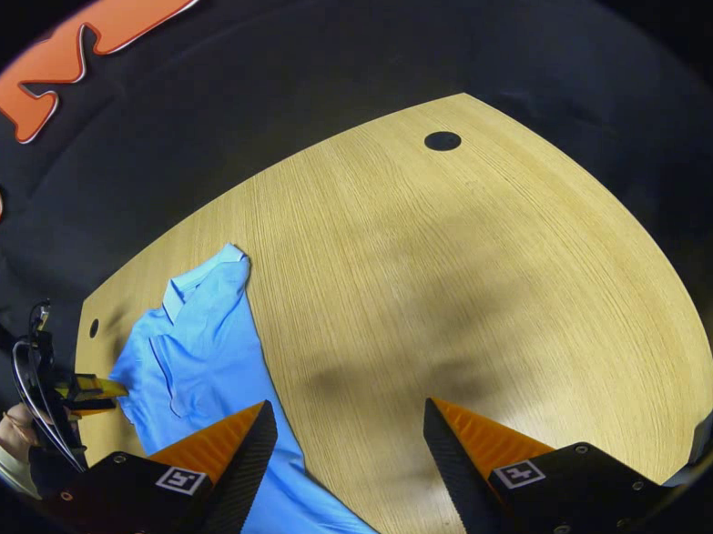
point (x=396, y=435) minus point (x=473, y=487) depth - 5.8 inches.
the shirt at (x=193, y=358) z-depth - 12.5 inches.
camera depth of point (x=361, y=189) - 14.9 inches.
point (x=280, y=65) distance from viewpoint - 11.4 inches.
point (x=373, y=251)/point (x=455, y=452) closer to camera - Point (x=455, y=452).
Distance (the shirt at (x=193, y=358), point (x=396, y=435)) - 10.7 inches.
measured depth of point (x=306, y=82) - 13.1 inches.
